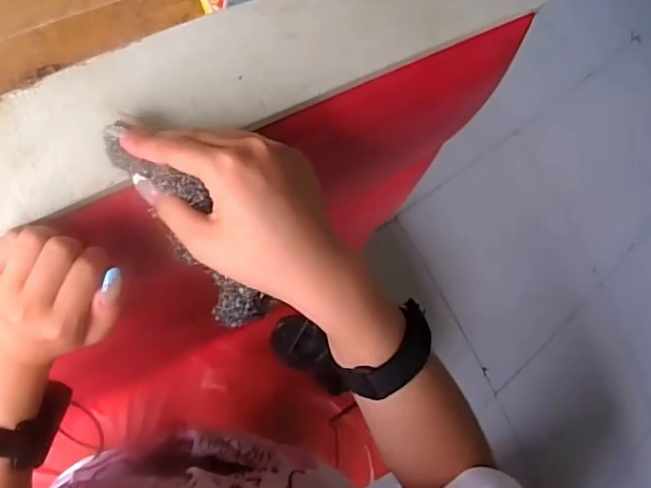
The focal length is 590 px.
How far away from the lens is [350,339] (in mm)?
342

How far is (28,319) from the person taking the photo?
0.299 meters

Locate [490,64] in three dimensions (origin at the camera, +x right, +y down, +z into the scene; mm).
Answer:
(169, -166, 537)

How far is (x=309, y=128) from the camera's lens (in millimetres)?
422

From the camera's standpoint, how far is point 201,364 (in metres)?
0.965

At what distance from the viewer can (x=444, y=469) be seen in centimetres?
37.9

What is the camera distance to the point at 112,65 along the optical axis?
0.368 m

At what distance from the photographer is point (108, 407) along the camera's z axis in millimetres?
898

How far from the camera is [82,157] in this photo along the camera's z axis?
344 millimetres

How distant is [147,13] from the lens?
722mm
